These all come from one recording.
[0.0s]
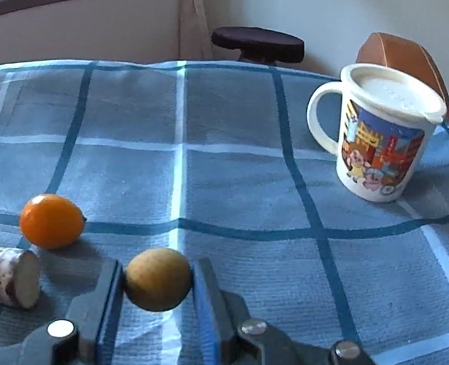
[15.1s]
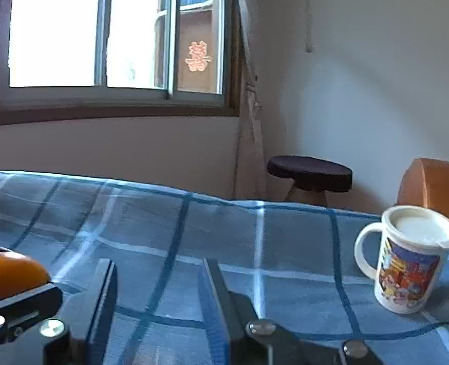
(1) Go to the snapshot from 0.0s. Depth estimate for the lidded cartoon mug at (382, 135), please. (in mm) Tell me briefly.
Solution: Estimated at 221 mm.
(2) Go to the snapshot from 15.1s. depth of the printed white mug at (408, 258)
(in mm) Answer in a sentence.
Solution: I'd estimate 279 mm.
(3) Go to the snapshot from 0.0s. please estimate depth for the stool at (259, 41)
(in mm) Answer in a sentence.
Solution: I'd say 1809 mm.
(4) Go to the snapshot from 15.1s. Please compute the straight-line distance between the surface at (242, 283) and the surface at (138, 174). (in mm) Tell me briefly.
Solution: Looks like 1503 mm.
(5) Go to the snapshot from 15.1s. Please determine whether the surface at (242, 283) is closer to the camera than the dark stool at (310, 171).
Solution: Yes
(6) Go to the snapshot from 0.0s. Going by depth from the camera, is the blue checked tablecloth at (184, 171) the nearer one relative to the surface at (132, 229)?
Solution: No
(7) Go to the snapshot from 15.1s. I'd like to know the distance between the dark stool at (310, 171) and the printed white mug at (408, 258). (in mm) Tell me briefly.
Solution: About 1805 mm apart.
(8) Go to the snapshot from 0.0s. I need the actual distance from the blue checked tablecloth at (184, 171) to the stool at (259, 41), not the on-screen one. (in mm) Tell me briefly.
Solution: 1792 mm or so.
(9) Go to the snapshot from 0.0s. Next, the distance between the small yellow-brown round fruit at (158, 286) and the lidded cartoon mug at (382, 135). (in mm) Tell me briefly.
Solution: Somewhere around 200 mm.
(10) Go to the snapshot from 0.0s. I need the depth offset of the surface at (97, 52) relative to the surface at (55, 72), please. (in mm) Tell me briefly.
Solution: Estimated 1262 mm.
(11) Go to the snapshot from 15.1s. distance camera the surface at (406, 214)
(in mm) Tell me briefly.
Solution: Somewhere near 336 mm.
